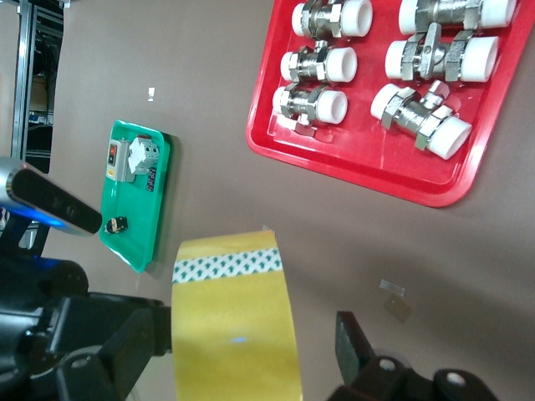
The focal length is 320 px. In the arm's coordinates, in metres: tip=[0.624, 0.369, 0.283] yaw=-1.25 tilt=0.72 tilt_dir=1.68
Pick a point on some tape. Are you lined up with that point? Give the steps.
Tape: pixel (235, 335)
Spot straight below the gripper: (248, 319)
Offset right in the image ≈ 0.005 m (as if seen from straight overhead; perspective puts the point's pixel left of the landing spot)
Offset up in the image ≈ -0.003 m
Image right, in the arm's axes = (cos(yaw), sin(yaw)) = (cos(-1.25), sin(-1.25)) = (0.315, -0.949)
Image up, in the arm's axes = (-sin(yaw), cos(yaw)) = (0.949, 0.315)
Move = offset right · image right + offset up · image up = 0.005 · (0.315, -0.949) + (-0.003) · (0.949, 0.315) = (-0.001, -0.006) m
Goal = tip + move = (0.624, 0.369) + (-0.001, -0.006) = (0.623, 0.363) m
Length of the move = √((-0.001)² + (-0.006)²) = 0.006 m
Lined up (within 0.02 m)? 0.006 < 0.02, so yes
